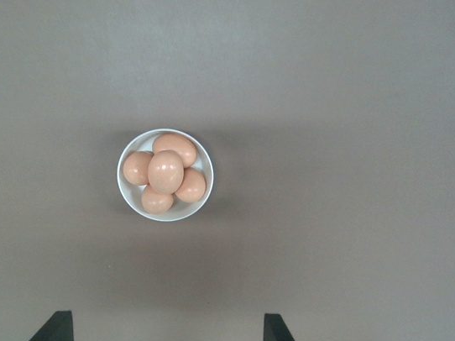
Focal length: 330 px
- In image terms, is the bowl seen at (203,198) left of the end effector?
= no
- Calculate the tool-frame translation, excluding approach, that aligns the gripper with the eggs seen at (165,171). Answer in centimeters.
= left: 1.8, up: 7.1
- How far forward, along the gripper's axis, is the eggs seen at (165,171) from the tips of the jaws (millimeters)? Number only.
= 220
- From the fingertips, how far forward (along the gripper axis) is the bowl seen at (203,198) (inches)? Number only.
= 10.2
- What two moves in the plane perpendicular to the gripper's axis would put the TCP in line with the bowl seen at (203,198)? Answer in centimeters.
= right: 2.7, up: 3.6
